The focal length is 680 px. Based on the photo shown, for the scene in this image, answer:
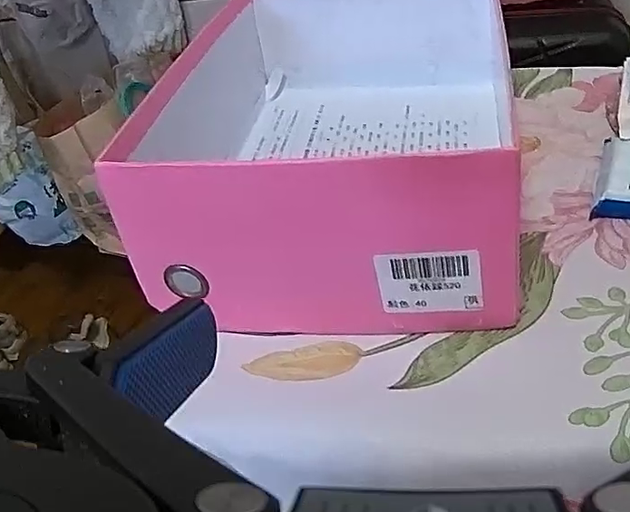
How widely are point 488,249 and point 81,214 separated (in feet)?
3.678

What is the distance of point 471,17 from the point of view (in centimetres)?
50.7

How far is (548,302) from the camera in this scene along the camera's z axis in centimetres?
35.1

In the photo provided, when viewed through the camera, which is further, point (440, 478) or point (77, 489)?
point (440, 478)

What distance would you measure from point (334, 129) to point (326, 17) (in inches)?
3.77

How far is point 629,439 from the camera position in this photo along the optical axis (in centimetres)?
27.2

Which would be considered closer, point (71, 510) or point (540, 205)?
point (71, 510)

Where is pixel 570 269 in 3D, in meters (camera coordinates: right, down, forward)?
(0.144, 0.010, 0.366)

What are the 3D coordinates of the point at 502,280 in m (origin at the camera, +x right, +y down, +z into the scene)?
(0.090, 0.013, 0.319)

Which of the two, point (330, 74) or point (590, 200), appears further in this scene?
point (330, 74)

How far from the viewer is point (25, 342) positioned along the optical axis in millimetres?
1390

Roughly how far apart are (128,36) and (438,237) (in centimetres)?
117.6

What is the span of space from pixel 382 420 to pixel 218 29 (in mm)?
313

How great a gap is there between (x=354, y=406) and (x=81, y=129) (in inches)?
39.06

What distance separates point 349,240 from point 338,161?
44 millimetres

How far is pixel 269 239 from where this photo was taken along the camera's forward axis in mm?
328

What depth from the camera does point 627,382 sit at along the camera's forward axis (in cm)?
29.7

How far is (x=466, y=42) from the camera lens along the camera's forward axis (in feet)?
1.714

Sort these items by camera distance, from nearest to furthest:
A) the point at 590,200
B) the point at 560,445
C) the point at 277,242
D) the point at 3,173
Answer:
the point at 560,445, the point at 277,242, the point at 590,200, the point at 3,173

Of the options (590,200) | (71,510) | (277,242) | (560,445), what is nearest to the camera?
(71,510)

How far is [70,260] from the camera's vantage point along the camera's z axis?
5.369 feet

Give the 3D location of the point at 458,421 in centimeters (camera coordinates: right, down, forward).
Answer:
(6.4, 7.9, 30.6)

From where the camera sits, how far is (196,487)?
71 mm
